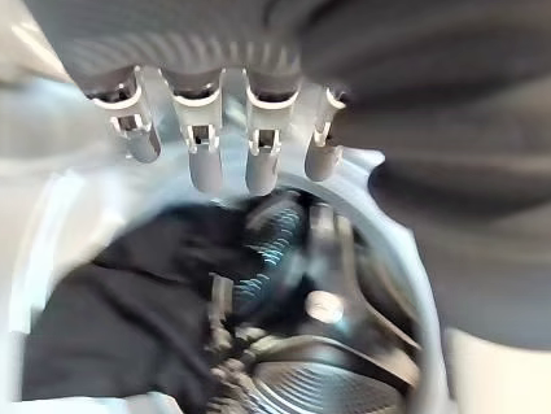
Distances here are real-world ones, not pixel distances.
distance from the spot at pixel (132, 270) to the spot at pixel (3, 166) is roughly 19.8 cm
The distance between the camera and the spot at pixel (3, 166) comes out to 40.9 cm.
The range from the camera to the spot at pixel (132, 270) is 33.9 cm.
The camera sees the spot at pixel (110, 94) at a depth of 11.8 cm.
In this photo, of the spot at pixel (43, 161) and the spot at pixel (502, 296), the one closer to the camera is the spot at pixel (502, 296).
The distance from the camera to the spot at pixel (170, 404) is 36.3 cm.
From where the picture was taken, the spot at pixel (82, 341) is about 32.1 cm away.
